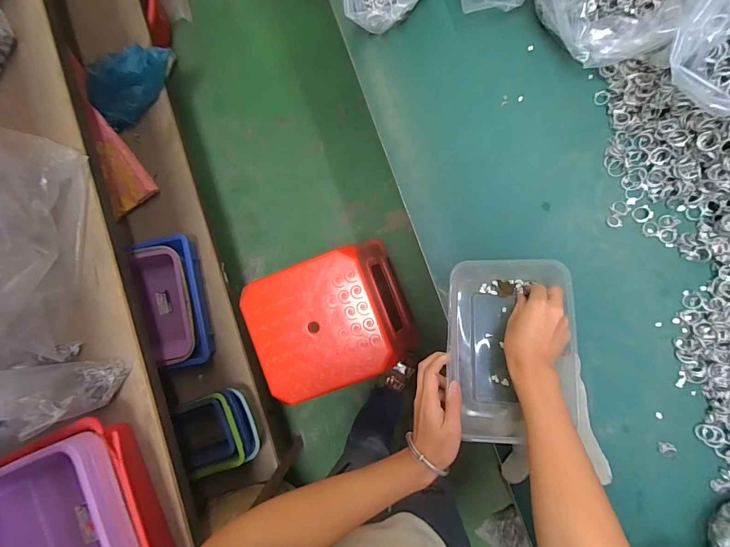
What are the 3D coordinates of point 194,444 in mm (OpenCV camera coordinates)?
(-472, 472, 981)

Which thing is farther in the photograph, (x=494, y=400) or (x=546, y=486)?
(x=494, y=400)

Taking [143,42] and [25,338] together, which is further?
[143,42]

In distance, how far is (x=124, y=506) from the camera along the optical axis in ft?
1.861

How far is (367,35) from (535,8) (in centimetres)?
23.3

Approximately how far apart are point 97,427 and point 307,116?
3.550 ft

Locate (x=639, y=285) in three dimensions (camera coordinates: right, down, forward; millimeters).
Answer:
(371, 16, 479)

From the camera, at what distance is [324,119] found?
125.6cm

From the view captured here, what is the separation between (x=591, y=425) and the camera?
0.472 m

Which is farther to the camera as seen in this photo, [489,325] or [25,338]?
[25,338]

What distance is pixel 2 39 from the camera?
26.91 inches

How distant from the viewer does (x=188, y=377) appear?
107.6 centimetres

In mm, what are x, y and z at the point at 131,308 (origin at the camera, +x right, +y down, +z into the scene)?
(-457, 69, 693)

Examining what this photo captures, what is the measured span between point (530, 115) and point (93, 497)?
2.797 feet

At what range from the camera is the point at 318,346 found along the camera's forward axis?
773mm

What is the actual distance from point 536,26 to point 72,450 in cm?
94.0

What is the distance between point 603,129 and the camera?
0.488 metres

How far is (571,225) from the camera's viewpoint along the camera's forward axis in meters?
0.490

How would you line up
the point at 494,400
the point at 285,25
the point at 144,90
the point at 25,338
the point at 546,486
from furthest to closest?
1. the point at 285,25
2. the point at 144,90
3. the point at 25,338
4. the point at 494,400
5. the point at 546,486

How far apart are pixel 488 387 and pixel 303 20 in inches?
53.23

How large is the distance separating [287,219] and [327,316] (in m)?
0.617

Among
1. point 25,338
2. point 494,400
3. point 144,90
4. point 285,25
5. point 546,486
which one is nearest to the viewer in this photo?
point 546,486

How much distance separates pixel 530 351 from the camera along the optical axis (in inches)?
15.81
